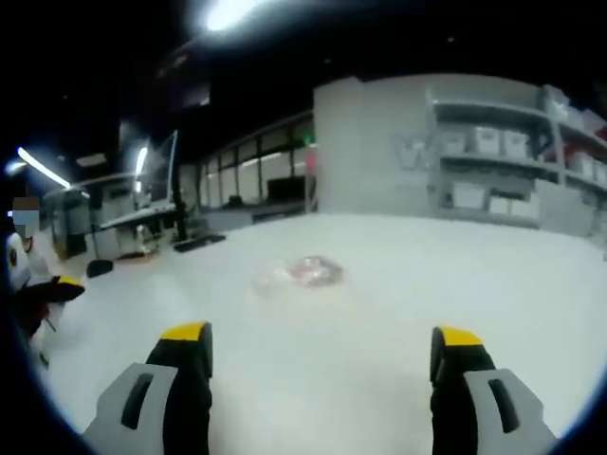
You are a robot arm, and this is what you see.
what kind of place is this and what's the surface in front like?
it's an indoor workspace or lab with a big white tabletop in front.

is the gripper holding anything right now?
no, nothing

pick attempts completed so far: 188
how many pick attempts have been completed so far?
188 pick attempts have been completed so far.

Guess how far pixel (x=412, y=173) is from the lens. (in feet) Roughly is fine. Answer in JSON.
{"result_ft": 8}

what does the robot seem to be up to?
it looks like the open gripper is about to reach for the small clear and reddish item ahead of it.

